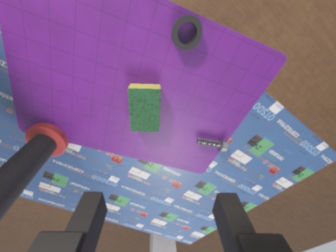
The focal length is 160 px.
1. Check the distance from my fingertips to the bolt near <218, 144>. Measure in mm. A rough figure will do. Digits only.
308
2. Give the two-axis move, ignoring depth, that centers the gripper on the roll of tape near <196, 35>. Measure in mm. A rough figure will do.
right 60 / up 106
3. How far does the hand have to reach forward to get level with the roll of tape near <196, 35>? Measure in mm. A rough figure will do. Digits only.
232
